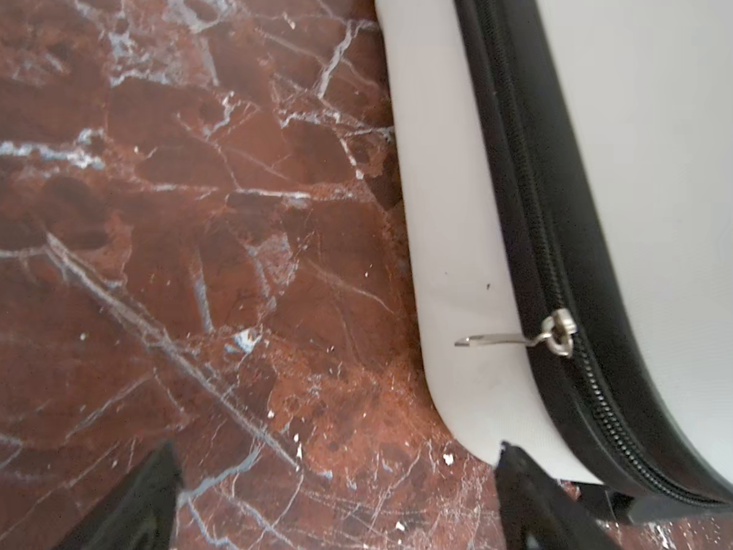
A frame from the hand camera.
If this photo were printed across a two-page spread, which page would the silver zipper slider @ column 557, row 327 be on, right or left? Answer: right
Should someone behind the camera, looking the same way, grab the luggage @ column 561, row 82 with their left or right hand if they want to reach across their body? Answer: left
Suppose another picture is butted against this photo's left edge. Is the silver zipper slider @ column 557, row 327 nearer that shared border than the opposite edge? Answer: no
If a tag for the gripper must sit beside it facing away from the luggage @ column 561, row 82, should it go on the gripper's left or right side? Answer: left
